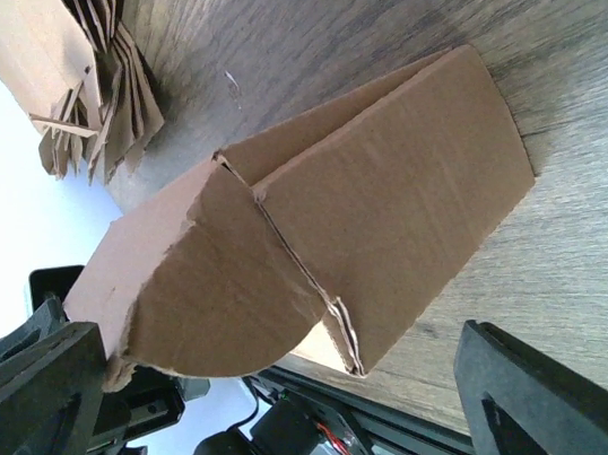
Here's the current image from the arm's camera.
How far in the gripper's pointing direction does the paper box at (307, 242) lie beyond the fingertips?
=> approximately 1.0 centimetres
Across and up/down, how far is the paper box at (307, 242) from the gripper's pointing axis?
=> 0.5 centimetres to the right, 2.0 centimetres up
